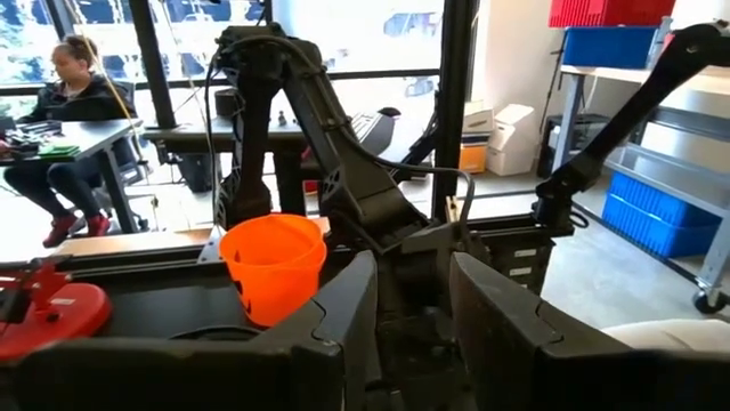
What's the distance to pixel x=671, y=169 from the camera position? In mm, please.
About 2218 millimetres

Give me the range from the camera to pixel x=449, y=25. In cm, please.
About 53.4 centimetres

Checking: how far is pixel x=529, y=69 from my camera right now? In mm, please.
About 3153 millimetres

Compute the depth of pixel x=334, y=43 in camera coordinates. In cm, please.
About 310.2 centimetres

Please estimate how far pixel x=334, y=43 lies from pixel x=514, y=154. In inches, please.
About 72.1 inches

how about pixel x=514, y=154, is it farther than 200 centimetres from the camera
Yes

